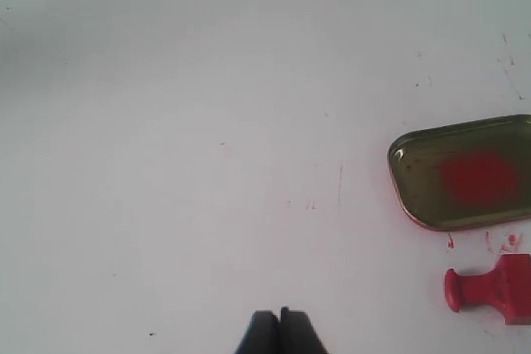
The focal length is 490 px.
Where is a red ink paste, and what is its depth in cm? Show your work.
Pixel: (479, 179)
Edge pixels: (442, 178), (518, 178)
Apparent size = 518 - 442 = 76 px
True size ≈ 5.6 cm
Distance from the camera = focal length × true size / apparent size = 490 × 5.6 / 76 = 36.1 cm
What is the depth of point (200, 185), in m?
0.376
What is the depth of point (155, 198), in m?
0.371
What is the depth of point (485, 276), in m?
0.320
